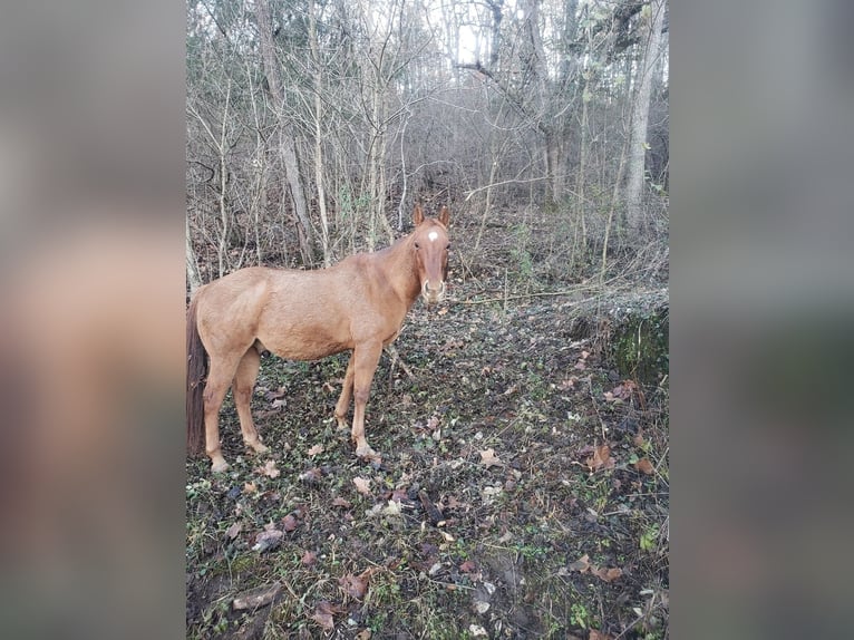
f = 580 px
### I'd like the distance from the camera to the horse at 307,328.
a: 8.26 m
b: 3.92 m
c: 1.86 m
b

